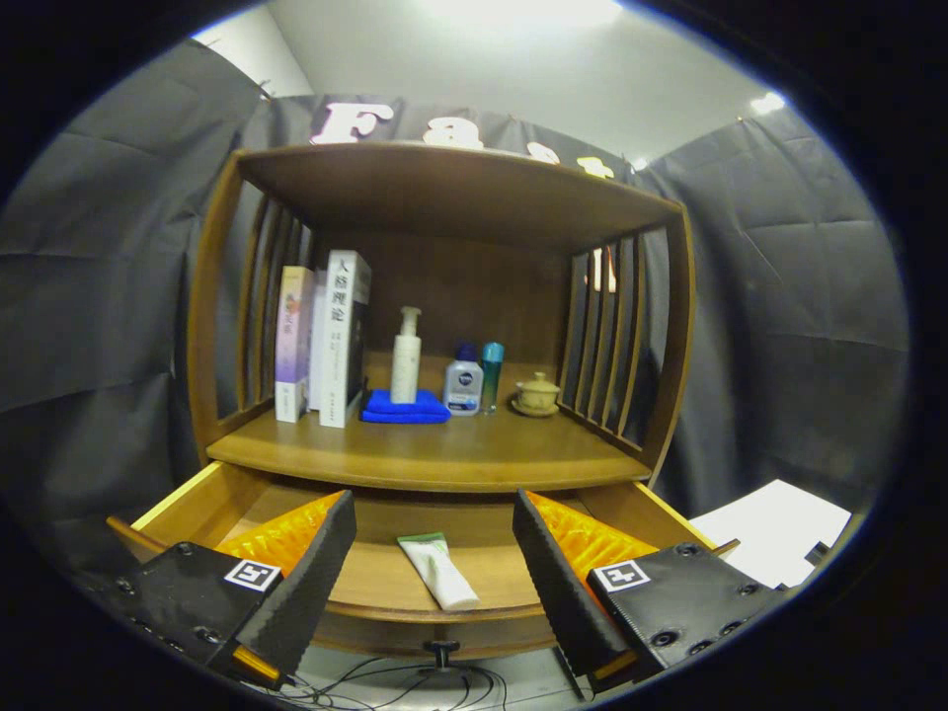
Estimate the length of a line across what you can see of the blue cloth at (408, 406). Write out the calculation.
True size: about 12.2 cm
Opposite edges: (366, 405), (446, 407)
Apparent size = sqrt((446 - 366)^2 + (407 - 405)^2) = 80 px
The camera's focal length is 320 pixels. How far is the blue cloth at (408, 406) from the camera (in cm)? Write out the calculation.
Depth = focal length * true size / apparent size = 320 * 12.2 / 80 = 48.8 cm
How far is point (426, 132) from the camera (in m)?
0.92
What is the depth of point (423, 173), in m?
0.33
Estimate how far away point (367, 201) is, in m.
0.42
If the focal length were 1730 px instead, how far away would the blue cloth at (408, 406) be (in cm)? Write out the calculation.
Depth = focal length * true size / apparent size = 1730 * 12.2 / 80 = 263.8 cm
